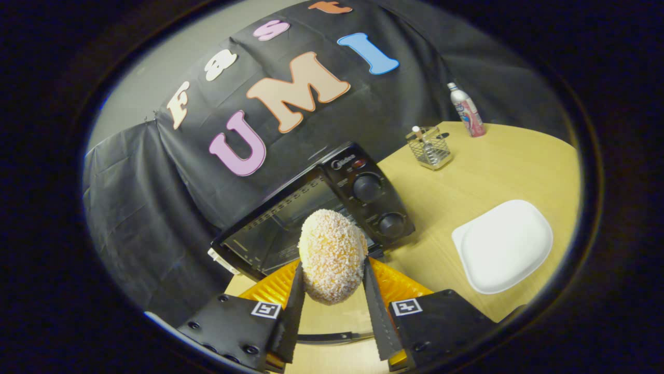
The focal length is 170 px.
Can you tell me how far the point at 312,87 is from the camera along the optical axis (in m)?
0.551

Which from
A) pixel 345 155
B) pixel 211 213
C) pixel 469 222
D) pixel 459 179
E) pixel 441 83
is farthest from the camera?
pixel 211 213

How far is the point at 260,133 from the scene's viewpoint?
2.093 feet

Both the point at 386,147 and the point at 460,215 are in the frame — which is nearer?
the point at 460,215

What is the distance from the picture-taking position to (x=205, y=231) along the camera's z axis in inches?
30.23

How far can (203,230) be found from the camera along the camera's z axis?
76.0cm

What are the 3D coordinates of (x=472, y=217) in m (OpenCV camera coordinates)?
(0.231, 0.046, 0.216)

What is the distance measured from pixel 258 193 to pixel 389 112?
72.8cm

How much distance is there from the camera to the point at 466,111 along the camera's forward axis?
13.48 inches

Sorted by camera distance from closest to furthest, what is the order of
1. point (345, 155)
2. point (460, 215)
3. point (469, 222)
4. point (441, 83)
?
point (345, 155), point (469, 222), point (460, 215), point (441, 83)

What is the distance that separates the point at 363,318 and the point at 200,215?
3.437 ft

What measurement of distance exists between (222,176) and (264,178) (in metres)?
0.259

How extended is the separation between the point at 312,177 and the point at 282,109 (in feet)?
1.875

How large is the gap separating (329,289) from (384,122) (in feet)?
2.255

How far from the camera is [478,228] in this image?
18.7cm

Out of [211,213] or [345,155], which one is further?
[211,213]

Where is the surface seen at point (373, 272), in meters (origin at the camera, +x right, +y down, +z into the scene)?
(0.027, 0.064, 0.107)

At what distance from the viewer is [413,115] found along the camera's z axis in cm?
59.6

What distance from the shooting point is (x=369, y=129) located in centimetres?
63.1

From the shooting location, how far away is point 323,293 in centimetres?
10.0

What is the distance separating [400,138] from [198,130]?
3.351 feet

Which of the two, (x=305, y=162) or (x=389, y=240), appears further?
(x=305, y=162)

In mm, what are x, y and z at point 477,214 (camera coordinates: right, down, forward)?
(240, 41, 212)
